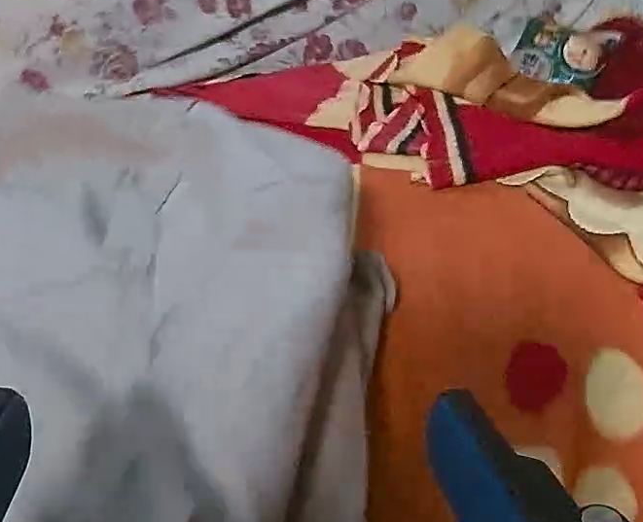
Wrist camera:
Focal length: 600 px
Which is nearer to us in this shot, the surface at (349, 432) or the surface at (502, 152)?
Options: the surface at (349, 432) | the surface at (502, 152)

the surface at (349, 432)

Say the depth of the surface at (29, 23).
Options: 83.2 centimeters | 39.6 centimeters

39.6 centimeters

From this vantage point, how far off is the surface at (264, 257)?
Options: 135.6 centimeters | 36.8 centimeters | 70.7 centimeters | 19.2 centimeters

19.2 centimeters

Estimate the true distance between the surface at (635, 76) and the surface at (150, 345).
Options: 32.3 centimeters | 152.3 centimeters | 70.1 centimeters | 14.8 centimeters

32.3 centimeters

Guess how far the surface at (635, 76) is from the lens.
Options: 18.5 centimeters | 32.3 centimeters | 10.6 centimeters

32.3 centimeters

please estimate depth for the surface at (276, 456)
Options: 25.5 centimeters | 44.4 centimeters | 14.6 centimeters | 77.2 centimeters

14.6 centimeters

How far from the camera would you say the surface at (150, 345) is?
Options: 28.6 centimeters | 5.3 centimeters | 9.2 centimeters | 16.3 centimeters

16.3 centimeters

